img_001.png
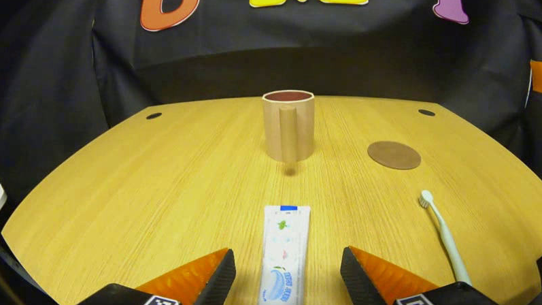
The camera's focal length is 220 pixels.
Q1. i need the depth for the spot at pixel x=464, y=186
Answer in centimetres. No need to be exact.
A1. 23

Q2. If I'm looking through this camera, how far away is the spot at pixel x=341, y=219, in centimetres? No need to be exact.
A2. 21

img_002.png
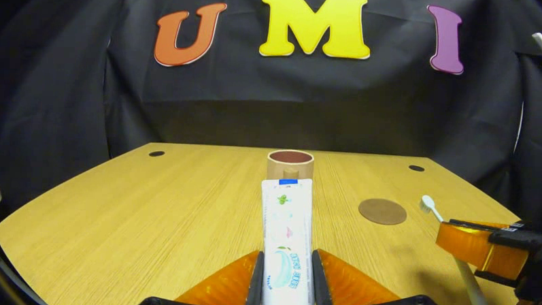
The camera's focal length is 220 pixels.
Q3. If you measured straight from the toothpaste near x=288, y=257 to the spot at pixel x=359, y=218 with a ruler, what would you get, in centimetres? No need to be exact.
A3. 26

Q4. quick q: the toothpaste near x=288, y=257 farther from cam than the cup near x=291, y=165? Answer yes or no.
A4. no

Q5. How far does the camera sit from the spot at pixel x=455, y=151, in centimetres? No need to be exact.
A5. 59

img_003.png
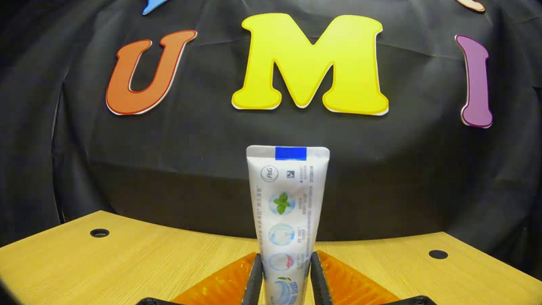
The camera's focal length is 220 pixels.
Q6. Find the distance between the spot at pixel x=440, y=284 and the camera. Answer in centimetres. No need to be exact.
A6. 23

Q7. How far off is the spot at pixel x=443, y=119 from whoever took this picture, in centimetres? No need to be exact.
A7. 39

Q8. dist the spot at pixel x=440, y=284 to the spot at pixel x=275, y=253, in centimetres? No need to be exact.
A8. 38

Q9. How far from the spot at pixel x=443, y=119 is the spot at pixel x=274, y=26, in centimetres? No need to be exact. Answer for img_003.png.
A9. 48

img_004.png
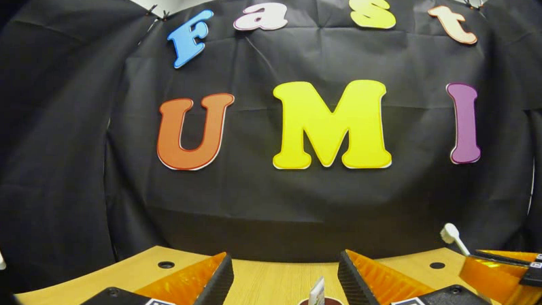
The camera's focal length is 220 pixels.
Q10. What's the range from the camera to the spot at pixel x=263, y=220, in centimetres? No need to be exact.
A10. 58

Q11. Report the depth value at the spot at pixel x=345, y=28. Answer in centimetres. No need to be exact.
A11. 66

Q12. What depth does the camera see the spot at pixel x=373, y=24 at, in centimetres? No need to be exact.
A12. 63

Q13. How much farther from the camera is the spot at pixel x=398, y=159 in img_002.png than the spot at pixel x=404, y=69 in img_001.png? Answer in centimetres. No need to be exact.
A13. 10

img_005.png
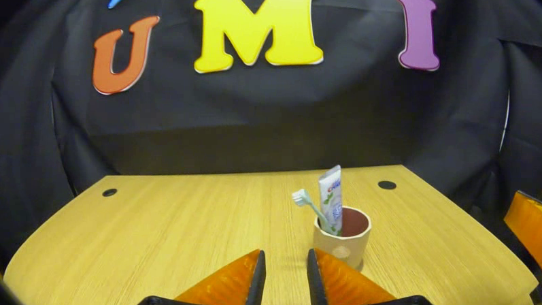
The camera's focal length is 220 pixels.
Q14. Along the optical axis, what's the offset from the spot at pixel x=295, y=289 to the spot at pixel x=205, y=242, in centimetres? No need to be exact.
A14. 10

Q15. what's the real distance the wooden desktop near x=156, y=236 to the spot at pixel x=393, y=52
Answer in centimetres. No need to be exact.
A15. 70

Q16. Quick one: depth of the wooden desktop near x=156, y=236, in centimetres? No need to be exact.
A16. 33

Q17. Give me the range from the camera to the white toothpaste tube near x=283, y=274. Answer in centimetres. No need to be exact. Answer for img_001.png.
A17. 15

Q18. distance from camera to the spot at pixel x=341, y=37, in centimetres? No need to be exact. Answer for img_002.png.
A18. 56

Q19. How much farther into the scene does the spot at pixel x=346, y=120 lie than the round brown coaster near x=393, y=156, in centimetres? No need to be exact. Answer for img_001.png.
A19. 14

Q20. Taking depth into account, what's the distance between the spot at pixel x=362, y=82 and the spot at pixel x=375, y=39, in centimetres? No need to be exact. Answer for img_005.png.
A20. 14

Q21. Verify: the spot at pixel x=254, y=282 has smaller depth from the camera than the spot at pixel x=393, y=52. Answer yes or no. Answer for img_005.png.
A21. yes

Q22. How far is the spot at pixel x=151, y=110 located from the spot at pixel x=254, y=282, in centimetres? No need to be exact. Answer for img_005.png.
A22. 56

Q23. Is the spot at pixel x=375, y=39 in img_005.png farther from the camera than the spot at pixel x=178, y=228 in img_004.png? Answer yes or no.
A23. no

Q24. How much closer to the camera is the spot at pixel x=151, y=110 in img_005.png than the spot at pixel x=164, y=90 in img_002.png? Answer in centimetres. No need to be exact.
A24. 16

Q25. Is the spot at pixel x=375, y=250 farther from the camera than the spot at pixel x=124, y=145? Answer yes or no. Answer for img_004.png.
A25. no

